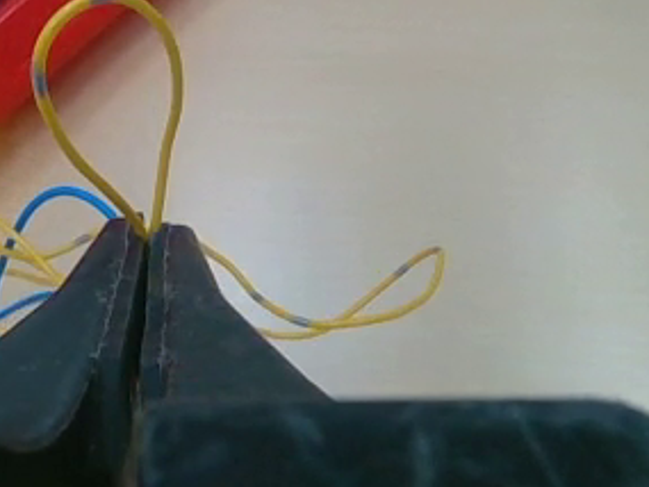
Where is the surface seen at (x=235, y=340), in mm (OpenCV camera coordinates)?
(-9, 10, 93)

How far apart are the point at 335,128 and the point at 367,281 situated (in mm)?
60

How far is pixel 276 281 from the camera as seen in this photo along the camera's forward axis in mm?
297

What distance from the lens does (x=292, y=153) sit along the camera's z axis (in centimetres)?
31.9

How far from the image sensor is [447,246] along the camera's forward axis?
0.303m

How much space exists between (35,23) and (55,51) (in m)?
0.014

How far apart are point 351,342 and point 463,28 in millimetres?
133

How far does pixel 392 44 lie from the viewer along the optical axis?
0.340 meters

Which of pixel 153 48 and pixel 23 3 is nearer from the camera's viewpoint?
pixel 23 3

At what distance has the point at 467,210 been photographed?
1.012ft

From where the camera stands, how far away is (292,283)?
297 mm

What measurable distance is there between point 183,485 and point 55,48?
0.296 metres

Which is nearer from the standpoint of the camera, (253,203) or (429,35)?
(253,203)

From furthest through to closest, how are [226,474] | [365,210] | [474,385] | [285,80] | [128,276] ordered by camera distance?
[285,80] > [365,210] > [474,385] > [128,276] > [226,474]

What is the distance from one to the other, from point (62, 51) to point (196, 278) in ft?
0.728

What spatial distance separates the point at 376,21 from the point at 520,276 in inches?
4.48

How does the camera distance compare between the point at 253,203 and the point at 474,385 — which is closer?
the point at 474,385

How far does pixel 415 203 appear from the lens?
0.310 m

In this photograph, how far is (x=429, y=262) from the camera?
300mm

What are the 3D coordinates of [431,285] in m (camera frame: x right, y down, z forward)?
(0.033, 0.013, 0.297)

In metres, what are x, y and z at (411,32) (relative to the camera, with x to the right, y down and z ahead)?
(0.033, -0.081, 0.342)

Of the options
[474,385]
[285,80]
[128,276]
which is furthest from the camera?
[285,80]

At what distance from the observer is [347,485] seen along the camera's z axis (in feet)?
0.108
